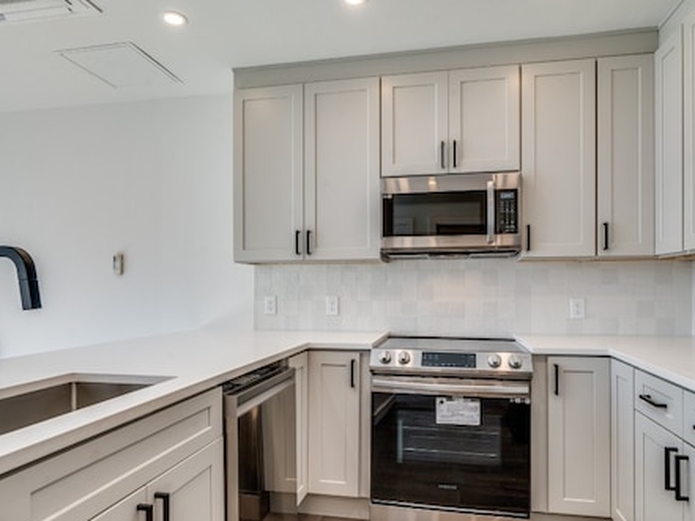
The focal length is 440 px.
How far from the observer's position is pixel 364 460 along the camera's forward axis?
2181 millimetres

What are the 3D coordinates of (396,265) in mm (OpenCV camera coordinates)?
(307, 36, 2699)

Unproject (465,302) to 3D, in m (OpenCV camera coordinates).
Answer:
(0.71, 0.26, 2.59)

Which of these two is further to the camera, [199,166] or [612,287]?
[199,166]

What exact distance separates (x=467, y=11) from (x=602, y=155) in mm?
971

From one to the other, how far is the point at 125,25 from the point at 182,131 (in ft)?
2.95

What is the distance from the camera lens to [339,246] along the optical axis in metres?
2.50

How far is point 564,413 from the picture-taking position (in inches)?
78.0

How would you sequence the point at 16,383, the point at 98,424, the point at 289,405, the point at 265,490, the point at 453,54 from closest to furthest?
the point at 98,424, the point at 16,383, the point at 265,490, the point at 289,405, the point at 453,54

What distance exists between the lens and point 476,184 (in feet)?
7.48

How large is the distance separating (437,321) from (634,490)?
125 centimetres

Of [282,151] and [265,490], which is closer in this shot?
[265,490]

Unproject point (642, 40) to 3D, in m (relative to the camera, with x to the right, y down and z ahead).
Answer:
(1.46, -1.08, 2.19)

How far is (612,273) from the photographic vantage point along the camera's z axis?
244 centimetres

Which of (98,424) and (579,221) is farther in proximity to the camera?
(579,221)

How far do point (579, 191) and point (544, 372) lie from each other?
3.09 feet

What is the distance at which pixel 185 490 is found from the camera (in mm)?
1243

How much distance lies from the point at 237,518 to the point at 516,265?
1927mm

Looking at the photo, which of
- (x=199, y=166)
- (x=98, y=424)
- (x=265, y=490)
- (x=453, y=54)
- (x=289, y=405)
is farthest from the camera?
(x=199, y=166)

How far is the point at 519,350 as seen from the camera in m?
2.14

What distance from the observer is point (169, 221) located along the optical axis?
121 inches

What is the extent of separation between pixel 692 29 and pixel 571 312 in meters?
1.41

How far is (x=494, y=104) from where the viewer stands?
2319mm
